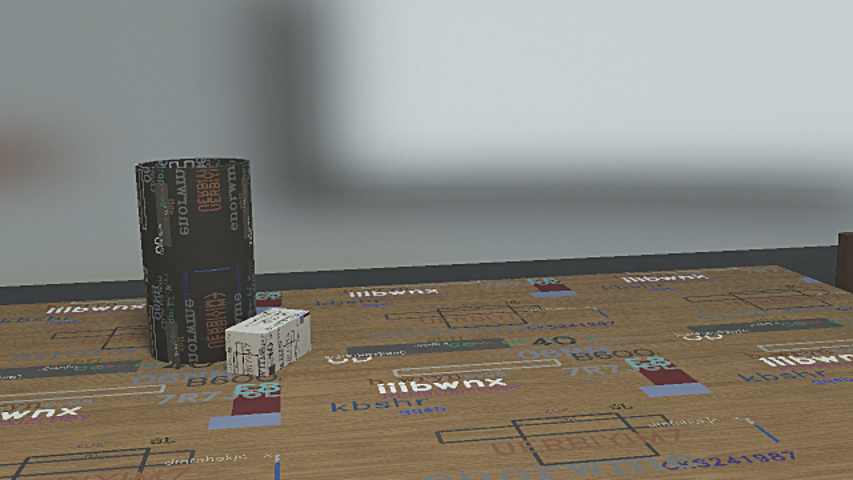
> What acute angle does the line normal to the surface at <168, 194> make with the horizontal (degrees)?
Around 0°.
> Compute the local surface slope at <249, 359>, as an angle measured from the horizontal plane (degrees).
Around 90°.
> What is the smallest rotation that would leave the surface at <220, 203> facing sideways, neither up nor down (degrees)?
Around 0°.
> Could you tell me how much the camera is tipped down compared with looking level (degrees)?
Around 10°.
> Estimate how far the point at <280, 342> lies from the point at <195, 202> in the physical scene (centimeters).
Around 14 centimeters.
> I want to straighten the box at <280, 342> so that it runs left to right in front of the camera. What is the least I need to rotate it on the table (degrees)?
Around 69°.
